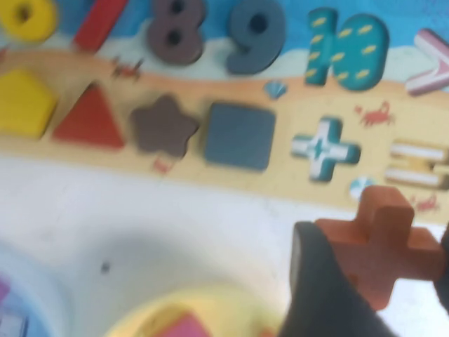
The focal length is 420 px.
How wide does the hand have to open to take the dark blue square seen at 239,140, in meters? I'd say 0.033m.
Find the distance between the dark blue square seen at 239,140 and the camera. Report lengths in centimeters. The depth is 21.9cm.
